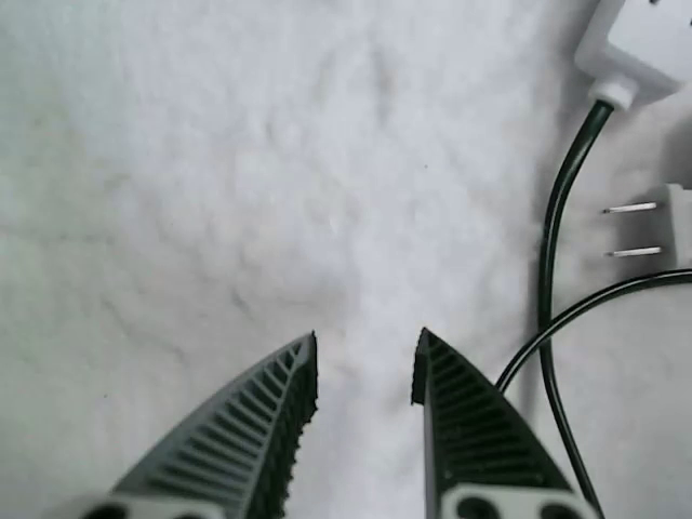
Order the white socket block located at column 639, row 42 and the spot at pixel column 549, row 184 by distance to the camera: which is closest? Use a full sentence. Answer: Between the white socket block located at column 639, row 42 and the spot at pixel column 549, row 184, the one closer to the camera is the white socket block located at column 639, row 42.
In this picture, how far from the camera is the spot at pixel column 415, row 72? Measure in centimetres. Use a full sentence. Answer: The spot at pixel column 415, row 72 appears at a camera distance of 15.0 cm.
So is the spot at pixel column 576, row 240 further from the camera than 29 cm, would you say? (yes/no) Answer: no
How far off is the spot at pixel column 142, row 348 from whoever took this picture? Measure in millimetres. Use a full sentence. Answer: The spot at pixel column 142, row 348 lies at roughly 160 mm from the camera.
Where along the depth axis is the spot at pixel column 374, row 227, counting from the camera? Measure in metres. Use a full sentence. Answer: From the viewpoint of this photo, the spot at pixel column 374, row 227 is 0.153 m away.
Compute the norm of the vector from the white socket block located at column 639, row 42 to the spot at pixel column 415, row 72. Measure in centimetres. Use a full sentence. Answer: Taking depth into account, the white socket block located at column 639, row 42 and the spot at pixel column 415, row 72 are 6.0 cm apart.
